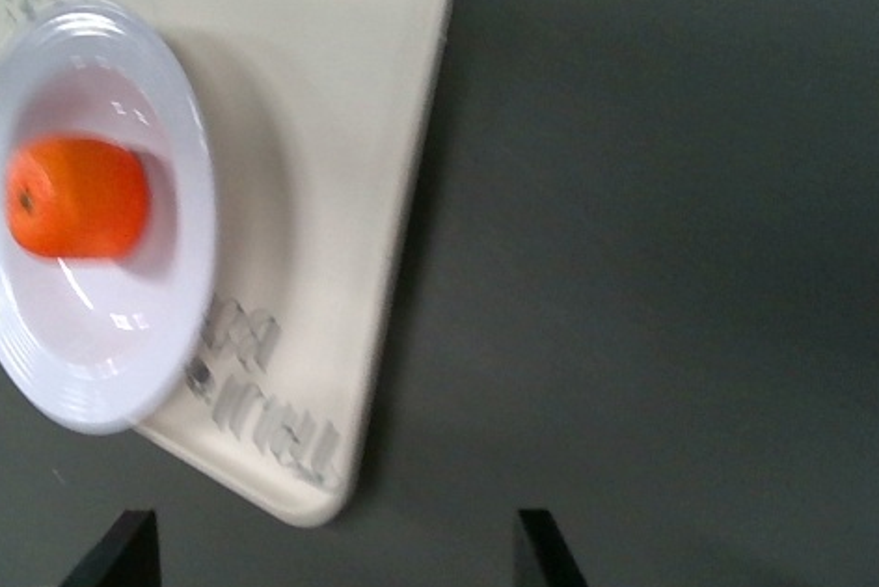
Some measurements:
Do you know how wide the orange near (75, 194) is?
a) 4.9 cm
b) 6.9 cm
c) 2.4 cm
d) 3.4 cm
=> b
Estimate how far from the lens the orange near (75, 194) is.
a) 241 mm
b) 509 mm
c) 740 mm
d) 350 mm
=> d
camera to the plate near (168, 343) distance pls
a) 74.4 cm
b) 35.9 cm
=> b
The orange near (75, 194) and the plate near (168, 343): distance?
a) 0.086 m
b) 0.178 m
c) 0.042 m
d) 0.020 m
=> a
